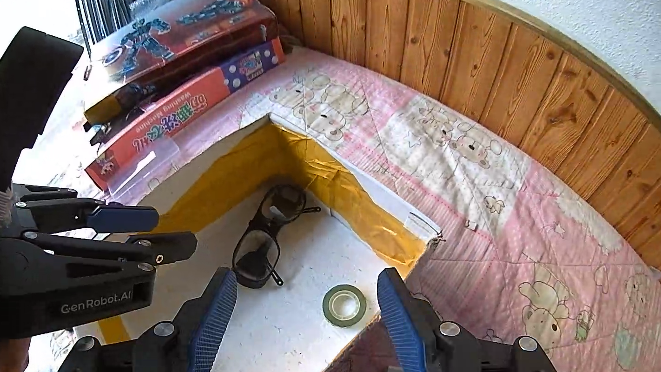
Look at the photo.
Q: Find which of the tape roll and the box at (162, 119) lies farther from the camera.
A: box
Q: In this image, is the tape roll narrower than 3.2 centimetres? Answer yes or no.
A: No
